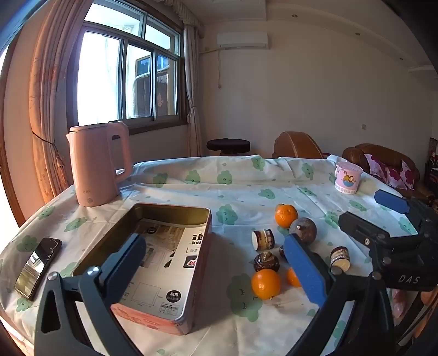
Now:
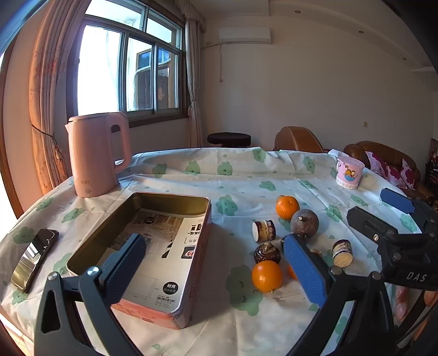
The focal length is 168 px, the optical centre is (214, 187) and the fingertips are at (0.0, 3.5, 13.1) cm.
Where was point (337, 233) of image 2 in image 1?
[335, 240]
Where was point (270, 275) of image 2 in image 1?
[269, 282]
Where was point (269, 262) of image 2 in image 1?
[268, 270]
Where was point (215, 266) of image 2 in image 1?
[216, 274]
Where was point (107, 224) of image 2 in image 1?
[110, 234]
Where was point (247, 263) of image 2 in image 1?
[247, 271]
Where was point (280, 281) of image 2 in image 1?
[279, 288]
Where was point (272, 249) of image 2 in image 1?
[271, 258]
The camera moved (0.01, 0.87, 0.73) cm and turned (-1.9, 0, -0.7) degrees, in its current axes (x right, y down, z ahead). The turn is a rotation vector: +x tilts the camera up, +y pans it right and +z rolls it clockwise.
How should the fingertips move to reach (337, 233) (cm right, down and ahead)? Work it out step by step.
Same point in image 1: (335, 240)
Lens distortion: too large to triangulate
Estimated depth ≈ 23.9 cm
Right of the camera ≈ 22.8 cm
Down from the camera ≈ 8.5 cm
Offset = (right, down, depth) − fingertips = (22.8, 8.5, 23.9) − (0.0, 3.5, 13.1) = (22.8, 5.0, 10.8) cm
Between the fingers? no
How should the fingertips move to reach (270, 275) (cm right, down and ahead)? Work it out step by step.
Same point in image 1: (269, 282)
Lens distortion: too large to triangulate
Estimated depth ≈ 15.8 cm
Right of the camera ≈ 6.1 cm
Down from the camera ≈ 9.6 cm
Offset = (right, down, depth) − fingertips = (6.1, 9.6, 15.8) − (0.0, 3.5, 13.1) = (6.1, 6.1, 2.7) cm
Between the fingers? no
